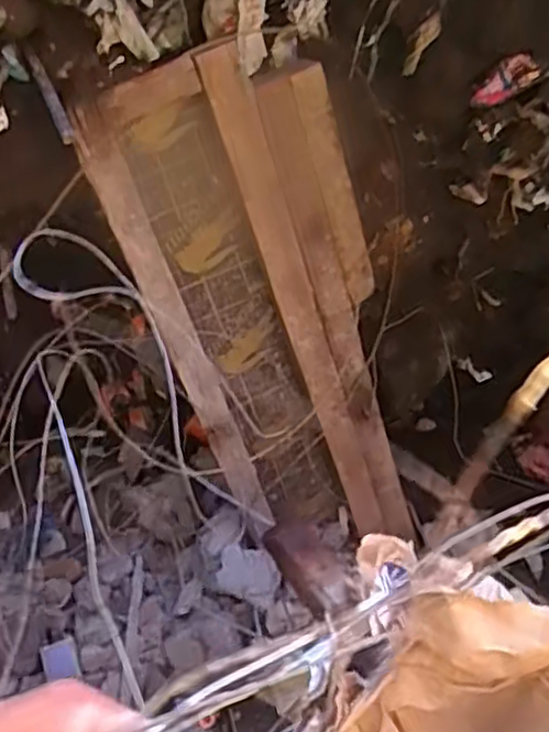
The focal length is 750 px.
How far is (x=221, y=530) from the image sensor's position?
117.8 cm

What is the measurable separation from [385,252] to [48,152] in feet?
1.559

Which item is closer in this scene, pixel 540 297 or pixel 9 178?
pixel 9 178

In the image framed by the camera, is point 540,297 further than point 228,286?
Yes

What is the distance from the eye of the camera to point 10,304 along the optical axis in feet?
3.572

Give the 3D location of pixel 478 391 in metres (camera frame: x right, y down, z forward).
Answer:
(0.363, 0.044, 1.372)

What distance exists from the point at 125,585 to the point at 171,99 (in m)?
0.755

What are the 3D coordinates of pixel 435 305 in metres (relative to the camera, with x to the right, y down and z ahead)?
(0.248, -0.094, 1.177)

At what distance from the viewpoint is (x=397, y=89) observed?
0.896m

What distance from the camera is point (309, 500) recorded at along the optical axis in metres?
1.219

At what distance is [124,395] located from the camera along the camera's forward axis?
1353 millimetres

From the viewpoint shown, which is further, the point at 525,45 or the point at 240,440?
the point at 240,440

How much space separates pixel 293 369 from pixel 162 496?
13.53 inches

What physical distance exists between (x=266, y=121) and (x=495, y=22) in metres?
0.266

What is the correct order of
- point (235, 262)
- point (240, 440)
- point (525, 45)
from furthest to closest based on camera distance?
point (240, 440) → point (235, 262) → point (525, 45)

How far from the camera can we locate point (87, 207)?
856mm

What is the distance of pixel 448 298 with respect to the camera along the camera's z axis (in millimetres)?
1181

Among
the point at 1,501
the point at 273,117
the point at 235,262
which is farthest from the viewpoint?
the point at 1,501

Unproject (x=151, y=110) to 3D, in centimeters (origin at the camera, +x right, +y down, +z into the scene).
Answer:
(-14.0, -28.9, 83.7)

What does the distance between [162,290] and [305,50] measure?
1.098 feet

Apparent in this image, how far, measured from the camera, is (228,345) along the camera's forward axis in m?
1.020

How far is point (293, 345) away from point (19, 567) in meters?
0.542

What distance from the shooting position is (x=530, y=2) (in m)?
0.748
